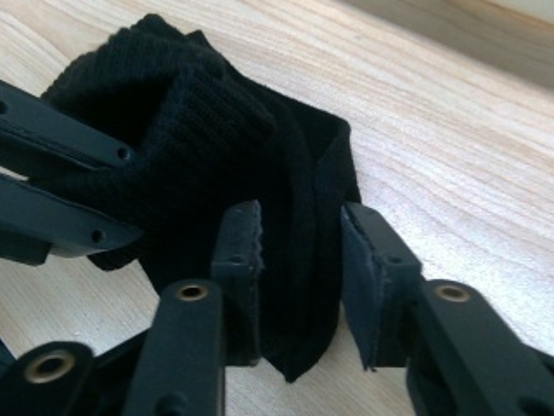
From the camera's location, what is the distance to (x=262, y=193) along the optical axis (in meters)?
0.105

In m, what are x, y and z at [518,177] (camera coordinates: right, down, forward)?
(0.080, -0.010, 0.126)

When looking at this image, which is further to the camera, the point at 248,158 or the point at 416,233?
the point at 416,233

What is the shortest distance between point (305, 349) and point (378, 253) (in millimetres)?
53

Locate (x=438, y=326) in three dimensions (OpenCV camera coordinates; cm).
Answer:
(2.5, 1.8, 5.9)

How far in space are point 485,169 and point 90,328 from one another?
15.8 centimetres

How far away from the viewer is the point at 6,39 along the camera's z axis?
0.697ft

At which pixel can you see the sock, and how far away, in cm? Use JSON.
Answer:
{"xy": [229, 148], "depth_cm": 9.3}

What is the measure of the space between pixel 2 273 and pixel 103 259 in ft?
0.324

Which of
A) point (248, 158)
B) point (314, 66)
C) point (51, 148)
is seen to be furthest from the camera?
point (314, 66)

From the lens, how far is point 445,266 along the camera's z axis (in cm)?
12.4

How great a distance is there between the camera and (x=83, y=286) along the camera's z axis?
15.3cm

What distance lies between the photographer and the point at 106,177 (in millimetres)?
82

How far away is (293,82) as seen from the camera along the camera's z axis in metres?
0.157

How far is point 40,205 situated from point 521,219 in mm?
134

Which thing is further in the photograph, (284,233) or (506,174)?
(506,174)

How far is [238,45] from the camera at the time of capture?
16.9 centimetres

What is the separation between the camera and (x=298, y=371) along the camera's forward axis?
0.118 metres
